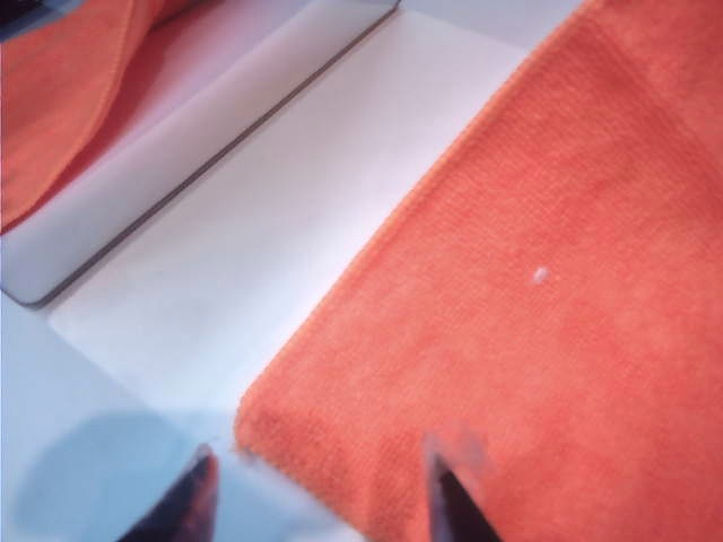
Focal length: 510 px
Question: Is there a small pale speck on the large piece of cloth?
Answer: Yes, there is a small pale speck on the cloth.

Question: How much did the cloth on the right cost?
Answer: Can't tell from the photo.

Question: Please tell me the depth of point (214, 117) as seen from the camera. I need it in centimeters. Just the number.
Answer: 17.5

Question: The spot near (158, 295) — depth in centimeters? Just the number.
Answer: 16.1

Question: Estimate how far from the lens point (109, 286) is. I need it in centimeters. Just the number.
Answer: 16.1

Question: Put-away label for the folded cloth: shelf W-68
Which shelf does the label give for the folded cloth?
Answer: The label gives shelf W-68 for the folded cloth.

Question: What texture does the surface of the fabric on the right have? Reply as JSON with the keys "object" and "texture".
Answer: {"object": "fabric", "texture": "fine woven ribbing, slightly fuzzy"}

